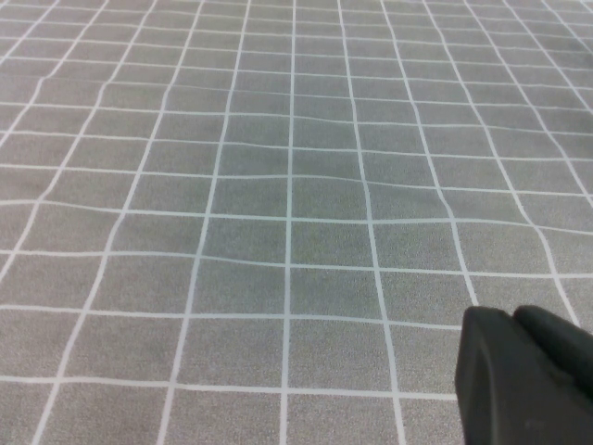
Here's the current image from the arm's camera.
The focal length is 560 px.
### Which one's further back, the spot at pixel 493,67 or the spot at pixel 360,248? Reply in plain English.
It would be the spot at pixel 493,67.

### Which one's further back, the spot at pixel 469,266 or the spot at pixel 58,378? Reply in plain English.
It would be the spot at pixel 469,266.

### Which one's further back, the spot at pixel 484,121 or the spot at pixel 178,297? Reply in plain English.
It would be the spot at pixel 484,121.

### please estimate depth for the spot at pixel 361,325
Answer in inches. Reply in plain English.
About 10.4 inches from the camera.

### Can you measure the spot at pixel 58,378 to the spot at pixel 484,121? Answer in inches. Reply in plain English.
About 12.6 inches, straight-line.

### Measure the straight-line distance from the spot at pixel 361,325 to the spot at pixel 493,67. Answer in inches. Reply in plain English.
The distance is about 12.1 inches.

